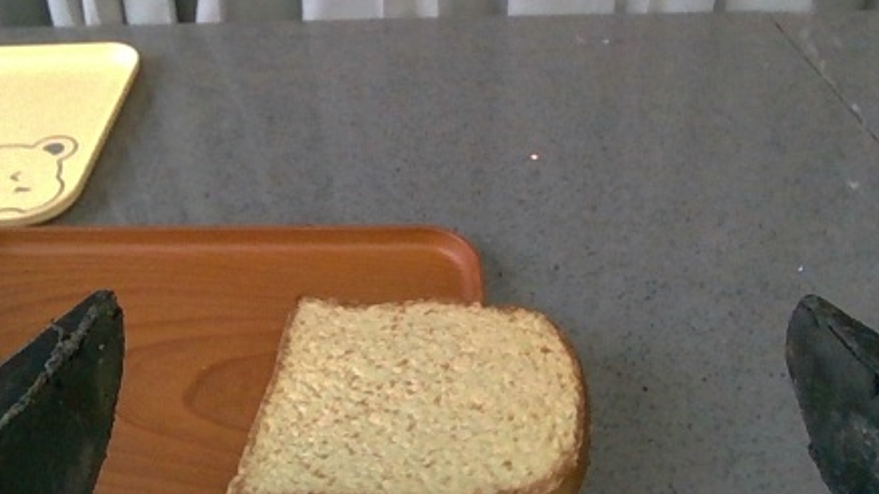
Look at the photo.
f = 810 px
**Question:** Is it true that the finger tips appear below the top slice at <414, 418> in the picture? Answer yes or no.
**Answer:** No

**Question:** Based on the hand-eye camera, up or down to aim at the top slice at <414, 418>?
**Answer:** Down

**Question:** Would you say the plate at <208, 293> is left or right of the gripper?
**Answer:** Left

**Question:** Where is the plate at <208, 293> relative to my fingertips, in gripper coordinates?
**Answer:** Left 10.7 cm, down 22.3 cm and forward 25.9 cm

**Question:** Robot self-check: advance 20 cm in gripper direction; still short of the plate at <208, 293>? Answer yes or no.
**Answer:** Yes

